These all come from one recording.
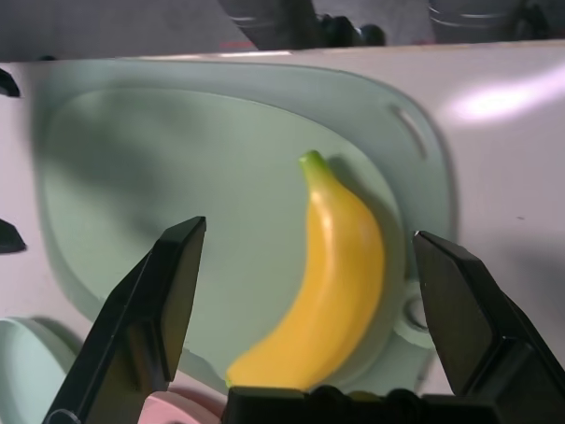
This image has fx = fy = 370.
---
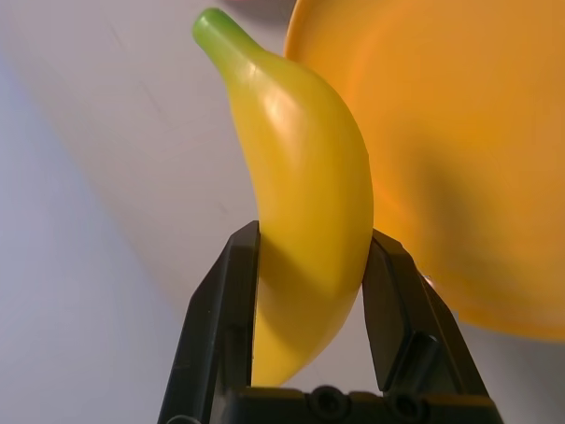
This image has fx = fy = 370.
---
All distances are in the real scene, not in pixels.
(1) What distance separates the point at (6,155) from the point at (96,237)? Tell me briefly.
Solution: They're about 19.3 cm apart.
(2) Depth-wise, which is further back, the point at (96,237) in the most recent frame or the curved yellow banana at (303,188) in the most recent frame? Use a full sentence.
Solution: I'd go with the point at (96,237) in the most recent frame.
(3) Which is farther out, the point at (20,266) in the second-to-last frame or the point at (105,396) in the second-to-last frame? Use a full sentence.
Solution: The point at (20,266) in the second-to-last frame, it's more distant.
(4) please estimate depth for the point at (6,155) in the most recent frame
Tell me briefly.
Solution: Somewhere near 59.7 cm.
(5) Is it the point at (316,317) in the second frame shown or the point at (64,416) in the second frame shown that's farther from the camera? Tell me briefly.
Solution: Probably the point at (64,416) in the second frame shown.
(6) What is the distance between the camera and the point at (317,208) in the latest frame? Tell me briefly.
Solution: Maybe 9.8 cm.
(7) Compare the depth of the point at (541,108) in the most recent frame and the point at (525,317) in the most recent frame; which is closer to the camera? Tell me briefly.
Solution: The point at (541,108) in the most recent frame.
